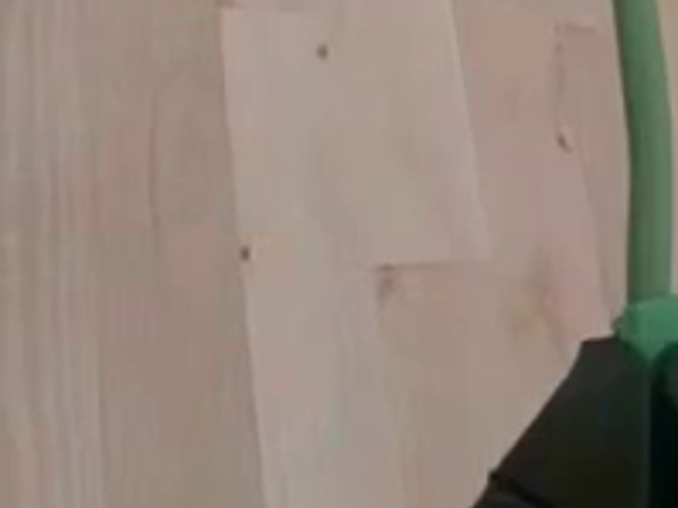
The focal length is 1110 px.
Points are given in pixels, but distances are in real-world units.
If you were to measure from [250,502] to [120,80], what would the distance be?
146 mm

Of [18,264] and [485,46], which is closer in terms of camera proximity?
[18,264]

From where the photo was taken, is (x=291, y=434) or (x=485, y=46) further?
(x=485, y=46)

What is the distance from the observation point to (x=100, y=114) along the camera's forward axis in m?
0.382

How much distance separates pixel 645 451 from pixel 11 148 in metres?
0.320

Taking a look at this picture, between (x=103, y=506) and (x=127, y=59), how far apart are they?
14.7 cm

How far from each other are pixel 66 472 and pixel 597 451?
29.1 centimetres

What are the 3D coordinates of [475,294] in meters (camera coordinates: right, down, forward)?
(0.051, 0.015, 0.406)

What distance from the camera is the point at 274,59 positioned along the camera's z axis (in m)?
0.407

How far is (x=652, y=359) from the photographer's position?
9.9 centimetres

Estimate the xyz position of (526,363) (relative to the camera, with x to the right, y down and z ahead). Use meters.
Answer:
(0.070, 0.040, 0.404)

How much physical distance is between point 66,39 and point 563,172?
0.189 m

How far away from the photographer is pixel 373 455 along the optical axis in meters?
0.378

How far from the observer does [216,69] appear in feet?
1.308

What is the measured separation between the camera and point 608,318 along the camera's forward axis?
1.383 ft

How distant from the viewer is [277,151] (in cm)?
39.7

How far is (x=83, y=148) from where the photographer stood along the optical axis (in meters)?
0.377

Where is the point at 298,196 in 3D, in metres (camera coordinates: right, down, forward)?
(-0.013, -0.021, 0.395)

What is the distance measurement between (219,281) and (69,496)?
0.080 metres

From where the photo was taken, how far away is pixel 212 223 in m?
0.383
